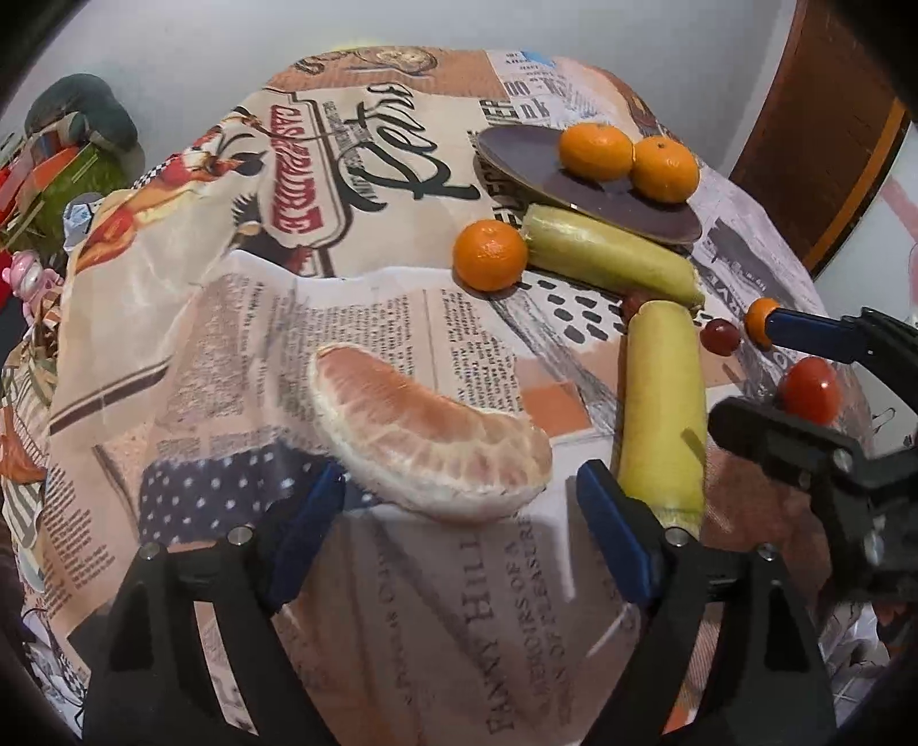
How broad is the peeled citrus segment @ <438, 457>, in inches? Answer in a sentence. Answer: Measured across, the peeled citrus segment @ <438, 457> comes to 1.6 inches.
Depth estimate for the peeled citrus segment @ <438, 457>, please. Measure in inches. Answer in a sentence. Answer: From where the picture was taken, the peeled citrus segment @ <438, 457> is about 4.2 inches away.
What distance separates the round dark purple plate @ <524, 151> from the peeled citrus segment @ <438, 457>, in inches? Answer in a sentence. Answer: distance from the round dark purple plate @ <524, 151> to the peeled citrus segment @ <438, 457> is roughly 10.3 inches
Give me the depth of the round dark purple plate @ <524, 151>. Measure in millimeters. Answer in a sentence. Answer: Along the camera's viewing axis, the round dark purple plate @ <524, 151> is 252 millimeters out.
